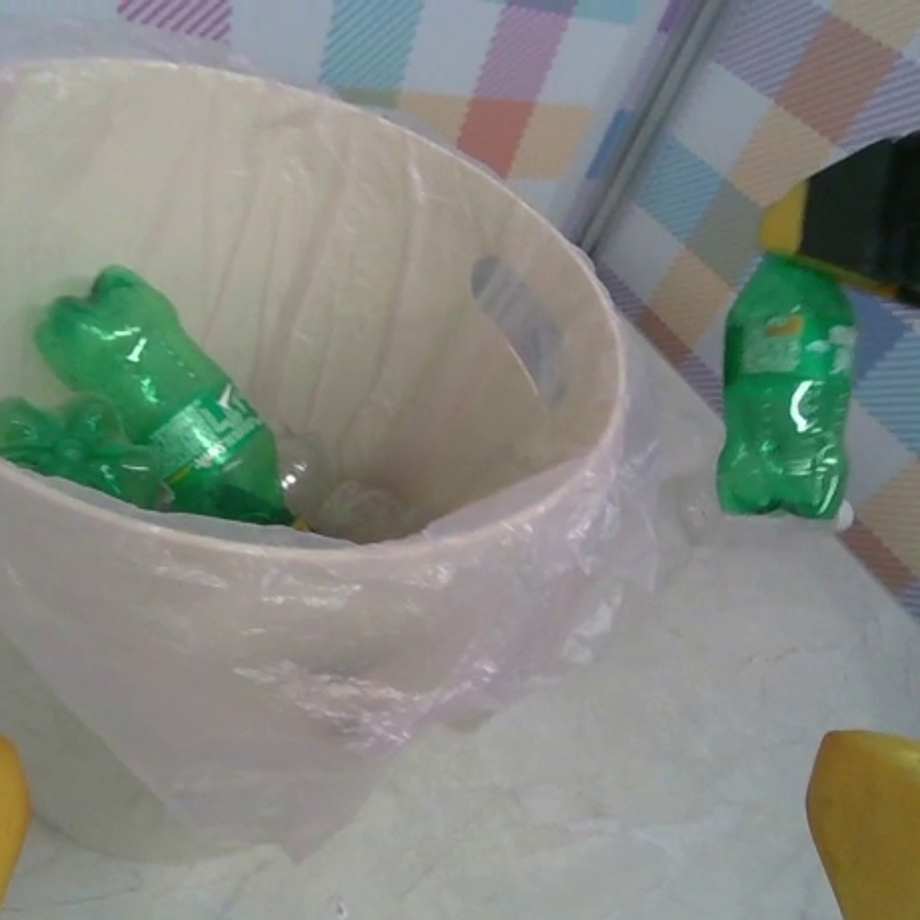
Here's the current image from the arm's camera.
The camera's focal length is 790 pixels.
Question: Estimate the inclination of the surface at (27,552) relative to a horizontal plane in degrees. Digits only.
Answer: 70

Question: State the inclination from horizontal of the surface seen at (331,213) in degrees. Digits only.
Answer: 87

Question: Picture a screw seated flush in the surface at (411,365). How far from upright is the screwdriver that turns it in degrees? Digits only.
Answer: 85

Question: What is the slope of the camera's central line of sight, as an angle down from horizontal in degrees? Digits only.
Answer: 41

